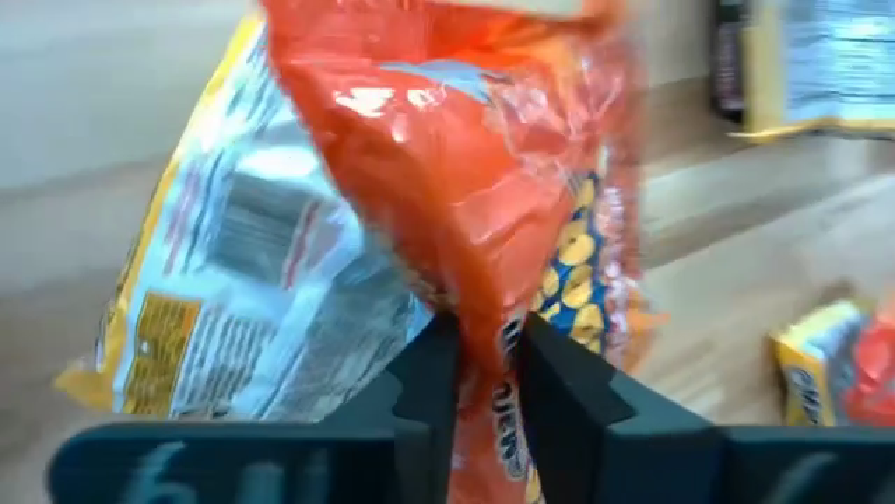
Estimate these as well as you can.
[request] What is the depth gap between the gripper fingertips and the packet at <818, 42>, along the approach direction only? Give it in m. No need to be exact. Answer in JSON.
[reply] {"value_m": 0.10}
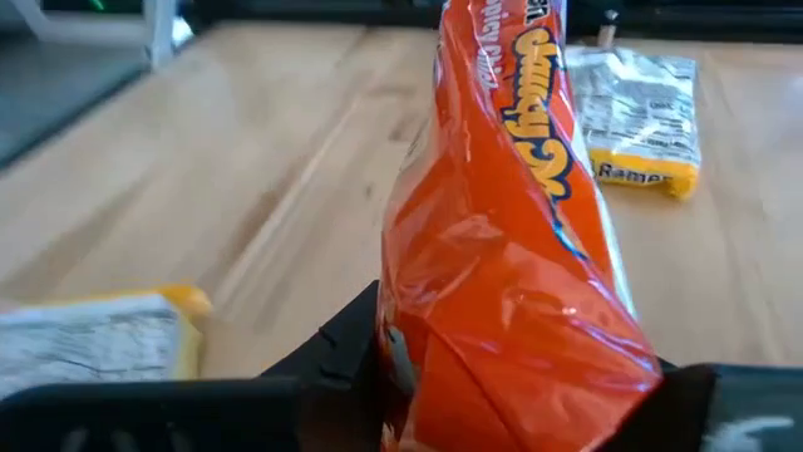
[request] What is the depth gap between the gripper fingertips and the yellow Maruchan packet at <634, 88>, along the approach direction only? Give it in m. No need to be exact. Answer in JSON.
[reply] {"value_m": 0.16}
